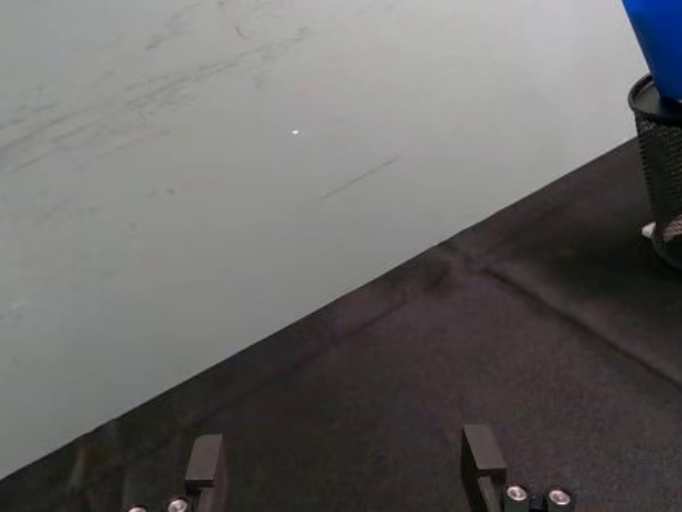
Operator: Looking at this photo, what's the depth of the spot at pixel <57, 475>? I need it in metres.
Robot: 0.385 m
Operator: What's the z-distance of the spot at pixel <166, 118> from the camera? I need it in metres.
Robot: 0.635 m
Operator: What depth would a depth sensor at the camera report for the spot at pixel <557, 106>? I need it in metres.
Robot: 0.819 m
